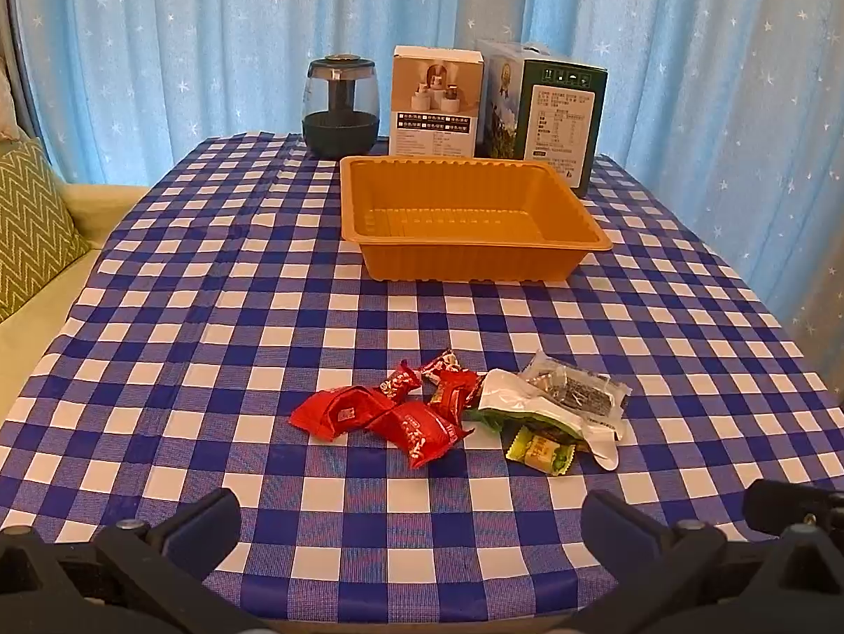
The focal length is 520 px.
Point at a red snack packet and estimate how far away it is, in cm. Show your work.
Location: (423, 433)
Opposite edges: (396, 407), (445, 452)
Apparent size = sqrt((445 - 396)**2 + (452 - 407)**2) = 67 px
Real size ~ 4.7 cm
Distance = focal length * real size / apparent size = 520 * 4.7 / 67 = 36.5 cm
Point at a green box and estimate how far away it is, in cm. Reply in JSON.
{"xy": [544, 101], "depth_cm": 64.2}
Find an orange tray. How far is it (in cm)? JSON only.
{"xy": [423, 218], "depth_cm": 64.1}
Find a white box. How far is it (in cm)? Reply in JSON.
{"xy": [434, 85], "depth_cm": 70.0}
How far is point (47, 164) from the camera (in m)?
1.12
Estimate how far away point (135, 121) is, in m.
1.15
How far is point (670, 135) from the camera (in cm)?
93.1
